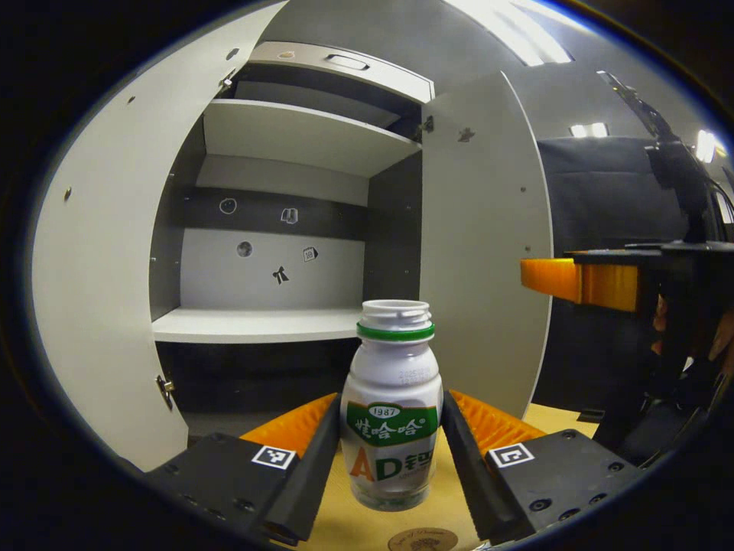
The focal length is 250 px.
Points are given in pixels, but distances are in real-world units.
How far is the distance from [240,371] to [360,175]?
72.1 centimetres

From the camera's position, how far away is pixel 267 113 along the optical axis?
358 millimetres

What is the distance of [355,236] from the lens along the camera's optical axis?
0.700 m

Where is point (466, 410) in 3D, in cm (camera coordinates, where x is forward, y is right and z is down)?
(10.5, 5.1, 8.3)

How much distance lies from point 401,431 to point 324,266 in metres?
0.590

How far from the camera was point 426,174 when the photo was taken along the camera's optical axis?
46.7cm

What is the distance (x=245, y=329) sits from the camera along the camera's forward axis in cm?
34.7

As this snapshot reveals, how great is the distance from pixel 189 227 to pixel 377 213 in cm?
50.3

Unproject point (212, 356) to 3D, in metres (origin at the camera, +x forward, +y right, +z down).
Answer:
(0.505, -0.399, 0.228)

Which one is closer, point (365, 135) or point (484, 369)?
point (484, 369)

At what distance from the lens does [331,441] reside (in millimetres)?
99

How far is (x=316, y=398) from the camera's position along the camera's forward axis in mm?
474

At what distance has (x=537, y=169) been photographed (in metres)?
0.253

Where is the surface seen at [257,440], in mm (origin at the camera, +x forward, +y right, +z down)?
(79, -53, 84)

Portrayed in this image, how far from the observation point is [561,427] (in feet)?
1.202

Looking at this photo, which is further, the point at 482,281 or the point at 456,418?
the point at 482,281

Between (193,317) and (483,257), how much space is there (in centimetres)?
52.0

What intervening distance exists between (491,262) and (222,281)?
57.7cm

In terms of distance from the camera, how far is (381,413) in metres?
0.097

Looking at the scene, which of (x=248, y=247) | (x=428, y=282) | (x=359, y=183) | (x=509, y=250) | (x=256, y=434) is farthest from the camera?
(x=359, y=183)

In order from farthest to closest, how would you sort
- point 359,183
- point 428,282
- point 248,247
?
point 359,183 → point 248,247 → point 428,282

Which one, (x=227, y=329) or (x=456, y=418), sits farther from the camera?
(x=227, y=329)

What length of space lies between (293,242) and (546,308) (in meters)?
0.573
